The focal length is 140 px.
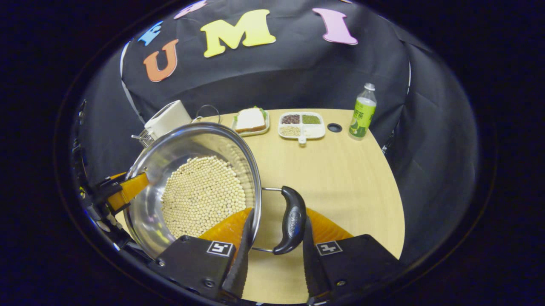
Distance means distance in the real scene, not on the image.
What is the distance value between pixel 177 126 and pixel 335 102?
809mm

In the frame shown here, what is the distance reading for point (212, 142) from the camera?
0.755 ft

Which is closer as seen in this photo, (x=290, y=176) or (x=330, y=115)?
(x=290, y=176)

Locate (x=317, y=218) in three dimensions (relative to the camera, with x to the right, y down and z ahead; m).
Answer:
(0.042, 0.066, 0.114)

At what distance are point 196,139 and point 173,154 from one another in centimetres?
7.1

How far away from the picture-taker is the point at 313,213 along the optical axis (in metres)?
0.12

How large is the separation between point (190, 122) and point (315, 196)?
716 millimetres

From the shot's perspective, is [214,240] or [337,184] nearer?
[214,240]

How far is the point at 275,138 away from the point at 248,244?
39.9 cm

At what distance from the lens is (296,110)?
1.819 ft

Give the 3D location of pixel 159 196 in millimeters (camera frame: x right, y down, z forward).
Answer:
(-240, 95, 204)

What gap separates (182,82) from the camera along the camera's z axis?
538mm

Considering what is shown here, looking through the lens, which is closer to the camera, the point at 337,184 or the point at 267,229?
the point at 267,229

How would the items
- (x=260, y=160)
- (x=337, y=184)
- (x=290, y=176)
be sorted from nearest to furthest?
1. (x=337, y=184)
2. (x=290, y=176)
3. (x=260, y=160)

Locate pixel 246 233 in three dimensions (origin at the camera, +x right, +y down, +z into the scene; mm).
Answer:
(-21, 69, 91)

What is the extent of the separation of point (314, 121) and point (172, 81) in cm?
82.0

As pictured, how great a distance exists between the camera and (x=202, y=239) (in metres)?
0.07

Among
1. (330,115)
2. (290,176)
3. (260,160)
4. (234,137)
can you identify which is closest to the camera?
(234,137)

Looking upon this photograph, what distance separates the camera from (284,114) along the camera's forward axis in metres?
0.52

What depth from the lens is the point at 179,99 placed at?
0.62 m

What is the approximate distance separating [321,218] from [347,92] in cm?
71.1

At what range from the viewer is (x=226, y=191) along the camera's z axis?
21.6cm

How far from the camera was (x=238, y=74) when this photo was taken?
1.783 feet
